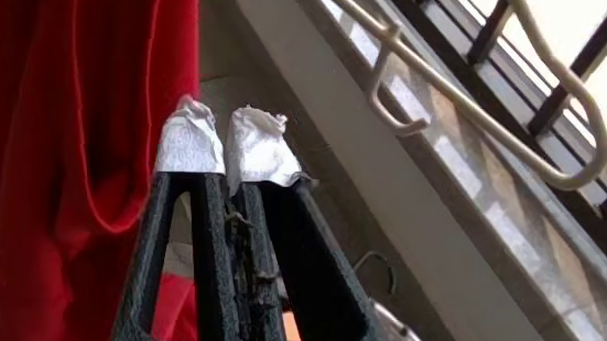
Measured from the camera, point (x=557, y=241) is ninety-one centimetres away.
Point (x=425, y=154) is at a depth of ninety-eight centimetres.
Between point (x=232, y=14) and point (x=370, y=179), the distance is fifty-two centimetres.
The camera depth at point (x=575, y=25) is ninety-one centimetres.
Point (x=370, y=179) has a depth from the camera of one hundred thirteen centimetres.
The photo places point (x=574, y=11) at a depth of ninety centimetres.
